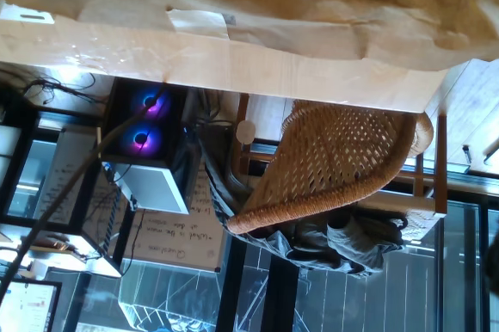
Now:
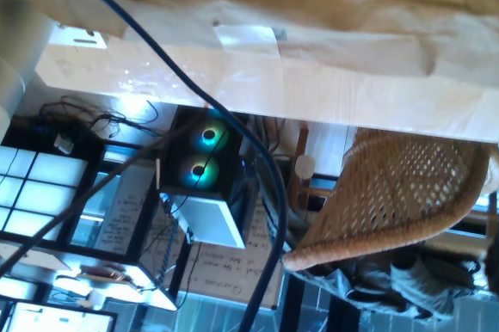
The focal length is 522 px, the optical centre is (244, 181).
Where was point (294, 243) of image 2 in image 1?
[237, 208]
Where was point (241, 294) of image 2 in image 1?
[185, 258]
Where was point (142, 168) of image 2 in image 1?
[79, 135]
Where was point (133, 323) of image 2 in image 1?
[77, 292]
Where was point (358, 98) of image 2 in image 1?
[298, 74]
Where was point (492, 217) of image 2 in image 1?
[418, 177]
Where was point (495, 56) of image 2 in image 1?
[417, 43]
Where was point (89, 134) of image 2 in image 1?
[22, 101]
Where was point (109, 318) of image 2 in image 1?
[53, 288]
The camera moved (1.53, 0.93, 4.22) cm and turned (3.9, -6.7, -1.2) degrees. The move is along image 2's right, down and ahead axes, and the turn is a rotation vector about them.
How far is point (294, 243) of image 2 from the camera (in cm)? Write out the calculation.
In image 1: (237, 208)
Lens distortion: small
Without the rotation = (237, 208) rotated by (-3.9, 6.7, 1.2) degrees = (297, 245)
Disparity in x = 297 - 294 = 3 px, too small to triangulate
Depth by eye: about 188.4 cm
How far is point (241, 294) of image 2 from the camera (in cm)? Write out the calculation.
In image 1: (185, 258)
Lens distortion: small
Without the rotation = (185, 258) rotated by (-3.9, 6.7, 1.2) degrees = (244, 294)
Disparity in x = 244 - 241 = 3 px, too small to triangulate
Depth by eye: about 237.1 cm
